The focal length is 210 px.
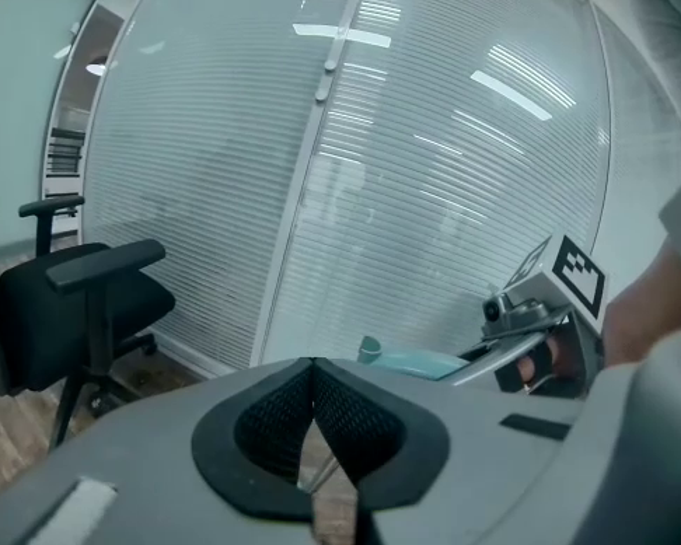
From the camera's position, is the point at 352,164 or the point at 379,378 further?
the point at 352,164

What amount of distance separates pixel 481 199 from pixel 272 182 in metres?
0.620

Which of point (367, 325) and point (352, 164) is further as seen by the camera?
point (367, 325)

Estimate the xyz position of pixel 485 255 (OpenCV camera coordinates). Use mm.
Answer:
(454, -46, 610)

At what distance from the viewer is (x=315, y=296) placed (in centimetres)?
66.5

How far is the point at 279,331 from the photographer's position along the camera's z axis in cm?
70.6

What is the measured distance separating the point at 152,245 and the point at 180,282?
386mm

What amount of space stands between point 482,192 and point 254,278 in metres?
0.756

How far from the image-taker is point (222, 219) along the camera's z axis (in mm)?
591

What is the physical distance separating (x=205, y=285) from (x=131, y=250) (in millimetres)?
383

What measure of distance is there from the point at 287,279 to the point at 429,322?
1.574 feet

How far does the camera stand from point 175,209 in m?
0.576

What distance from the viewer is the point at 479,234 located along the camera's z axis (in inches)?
23.38

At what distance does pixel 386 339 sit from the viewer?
0.702 meters

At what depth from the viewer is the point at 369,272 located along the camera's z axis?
2.088ft

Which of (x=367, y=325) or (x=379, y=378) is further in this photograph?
(x=367, y=325)

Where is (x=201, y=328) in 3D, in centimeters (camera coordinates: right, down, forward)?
(-54.7, 23.5, 72.1)

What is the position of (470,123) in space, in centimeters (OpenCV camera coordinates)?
(39.3, -42.0, 49.7)

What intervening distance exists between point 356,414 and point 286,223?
55.6cm

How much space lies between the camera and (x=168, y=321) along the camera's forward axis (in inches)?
28.29

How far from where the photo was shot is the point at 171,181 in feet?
1.790
